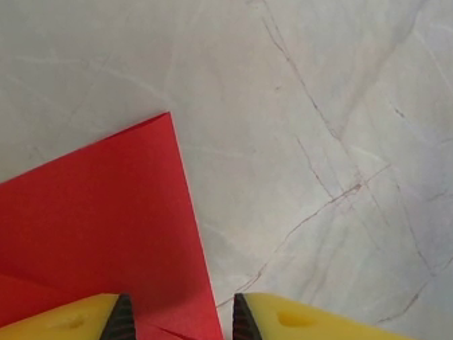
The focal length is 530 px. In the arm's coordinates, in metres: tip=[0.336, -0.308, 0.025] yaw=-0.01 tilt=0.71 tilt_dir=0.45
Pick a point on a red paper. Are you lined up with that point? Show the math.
Red paper: at (94, 222)
Going straight down, the gripper lands at: (160, 306)
Offset right in the image ~ -0.013 m
Offset up in the image ~ 0.020 m
Image right, in the arm's axes = (cos(yaw), sin(yaw)) = (cos(-0.01), sin(-0.01)) = (1.000, -0.010)
Image up, in the arm's axes = (-sin(yaw), cos(yaw)) = (0.010, 1.000)
Move = offset right * image right + offset up * image up = -0.013 * (1.000, -0.010) + 0.020 * (0.010, 1.000) = (-0.013, 0.020) m
Goal = tip + move = (0.336, -0.308) + (-0.013, 0.020) = (0.323, -0.288) m
Distance to move = sqrt((-0.013)**2 + 0.020**2) = 0.024 m
Lined up (within 0.02 m)? 0.024 >= 0.02, so no
